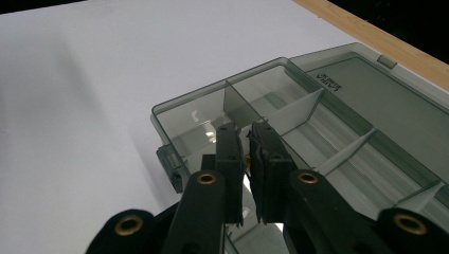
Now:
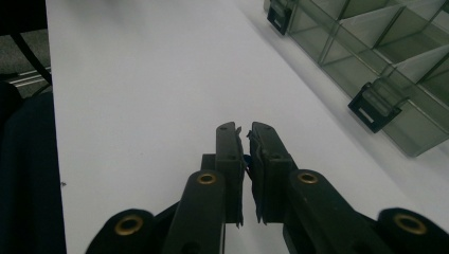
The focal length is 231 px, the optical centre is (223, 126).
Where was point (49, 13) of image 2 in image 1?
out of view
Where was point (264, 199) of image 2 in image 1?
on the gripper
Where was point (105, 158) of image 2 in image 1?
out of view
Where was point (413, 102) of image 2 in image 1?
out of view
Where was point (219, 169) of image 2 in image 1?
on the gripper
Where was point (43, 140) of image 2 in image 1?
out of view
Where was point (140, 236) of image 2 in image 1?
on the gripper
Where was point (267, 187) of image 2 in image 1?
on the gripper
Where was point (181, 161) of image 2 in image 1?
out of view
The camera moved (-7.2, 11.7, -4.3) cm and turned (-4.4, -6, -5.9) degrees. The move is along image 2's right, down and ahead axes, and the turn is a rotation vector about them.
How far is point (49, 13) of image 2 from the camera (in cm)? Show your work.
Match in image 1: out of view, so can't triangulate
Estimated depth ≈ 23.2 cm
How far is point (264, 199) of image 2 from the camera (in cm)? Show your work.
Match in image 1: it moves with the camera, so can't triangulate
Estimated depth ≈ 7.6 cm
